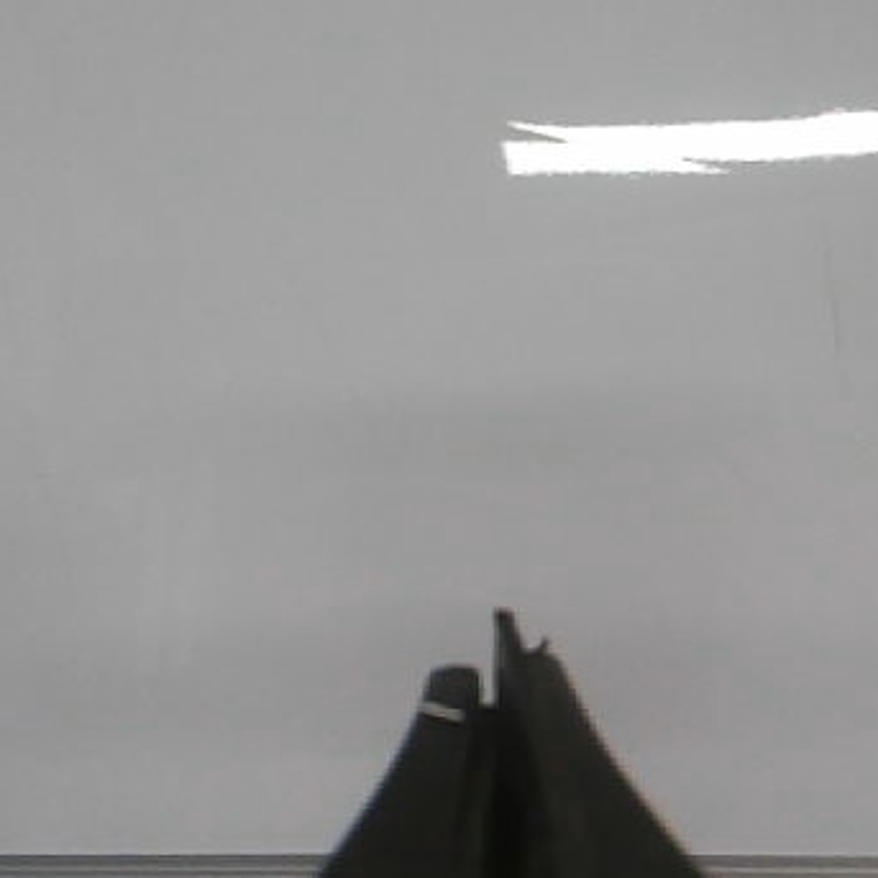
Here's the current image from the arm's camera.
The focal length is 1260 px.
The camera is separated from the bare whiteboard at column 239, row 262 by 346 mm.
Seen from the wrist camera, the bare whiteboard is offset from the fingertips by 70 mm left.
